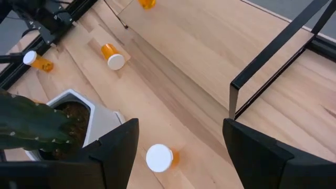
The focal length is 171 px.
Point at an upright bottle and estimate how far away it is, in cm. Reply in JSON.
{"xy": [160, 158], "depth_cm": 28.3}
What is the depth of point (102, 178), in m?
0.059
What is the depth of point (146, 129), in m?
0.381
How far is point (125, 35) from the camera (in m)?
0.501
